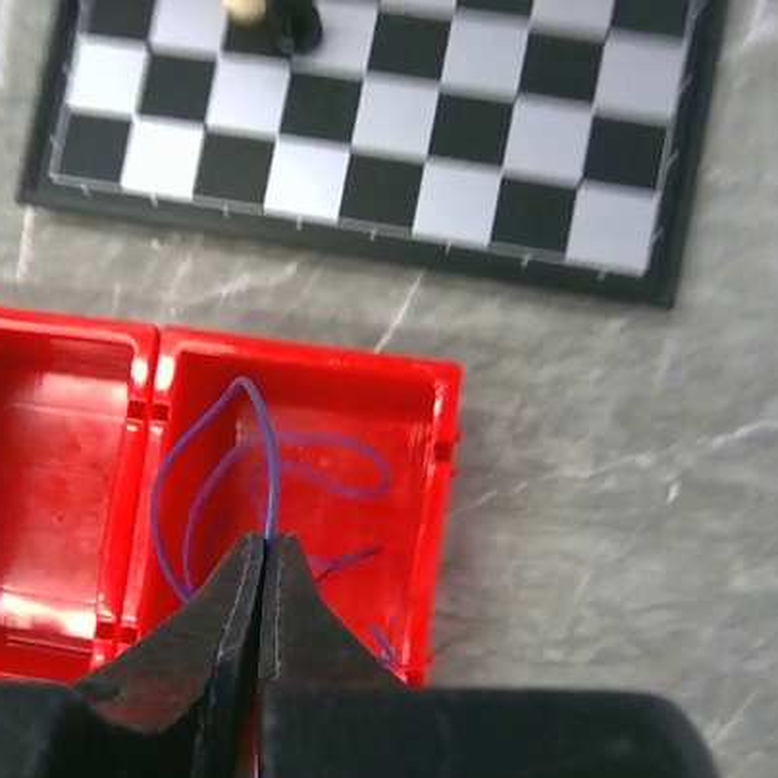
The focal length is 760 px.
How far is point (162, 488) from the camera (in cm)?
30.1
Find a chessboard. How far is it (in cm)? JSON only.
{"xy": [505, 139], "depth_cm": 35.0}
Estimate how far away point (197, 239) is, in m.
0.382
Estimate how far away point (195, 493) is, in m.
0.339
